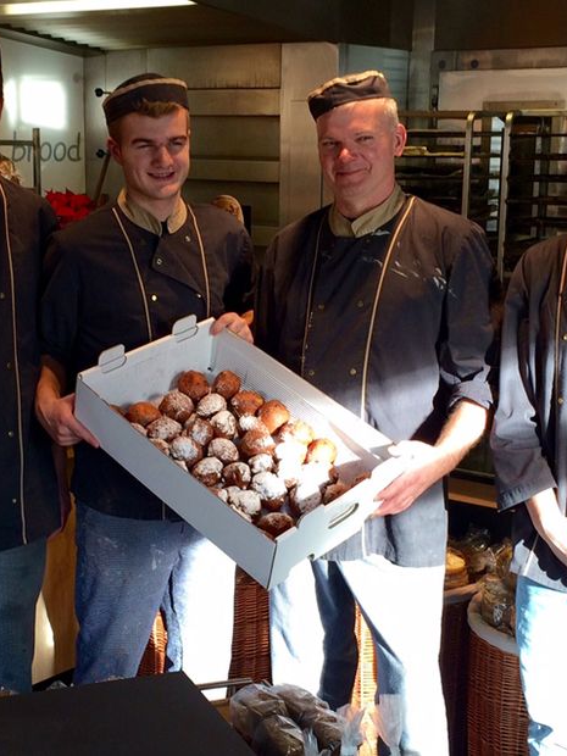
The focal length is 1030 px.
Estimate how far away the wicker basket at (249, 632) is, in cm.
310.4
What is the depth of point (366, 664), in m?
2.89
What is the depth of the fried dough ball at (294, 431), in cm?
204.3
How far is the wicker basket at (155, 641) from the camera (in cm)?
308.2
